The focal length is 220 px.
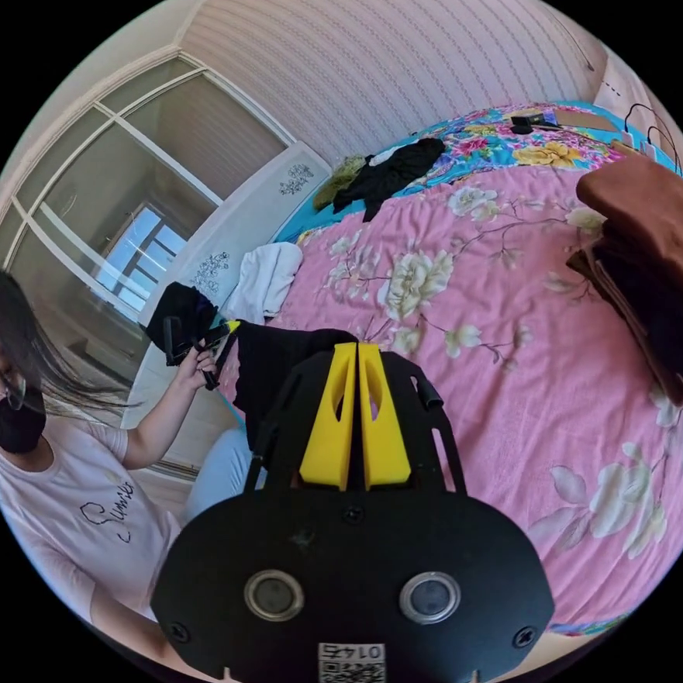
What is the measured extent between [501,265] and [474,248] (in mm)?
68

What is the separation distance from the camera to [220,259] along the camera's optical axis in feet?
3.938

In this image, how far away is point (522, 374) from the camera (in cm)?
18.6

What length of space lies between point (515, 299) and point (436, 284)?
5.32 inches

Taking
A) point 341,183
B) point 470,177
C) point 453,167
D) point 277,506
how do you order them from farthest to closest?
1. point 341,183
2. point 453,167
3. point 470,177
4. point 277,506

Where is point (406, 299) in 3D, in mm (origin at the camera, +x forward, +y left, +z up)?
(381, -119, 77)

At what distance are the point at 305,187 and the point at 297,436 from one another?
6.227 ft

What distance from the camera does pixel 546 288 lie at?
8.00 inches

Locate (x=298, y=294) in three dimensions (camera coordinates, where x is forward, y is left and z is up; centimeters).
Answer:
(67.6, 14.0, 15.0)

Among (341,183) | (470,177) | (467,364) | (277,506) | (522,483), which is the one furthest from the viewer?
(341,183)

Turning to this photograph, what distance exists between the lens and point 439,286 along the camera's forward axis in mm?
331

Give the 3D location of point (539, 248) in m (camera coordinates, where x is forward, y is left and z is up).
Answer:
(0.224, -0.297, 0.143)

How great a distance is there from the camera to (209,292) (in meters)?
1.184

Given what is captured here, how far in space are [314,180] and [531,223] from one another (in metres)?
1.778

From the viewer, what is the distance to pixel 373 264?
50.1 cm

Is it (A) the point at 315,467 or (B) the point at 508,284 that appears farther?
(B) the point at 508,284

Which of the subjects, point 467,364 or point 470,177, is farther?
point 470,177

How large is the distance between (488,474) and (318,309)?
1.637 feet

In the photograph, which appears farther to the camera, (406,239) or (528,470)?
(406,239)

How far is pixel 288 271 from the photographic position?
730mm

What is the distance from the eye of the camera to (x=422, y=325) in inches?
12.34

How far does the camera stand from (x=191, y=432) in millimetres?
1297

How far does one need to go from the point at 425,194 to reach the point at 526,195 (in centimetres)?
31.5
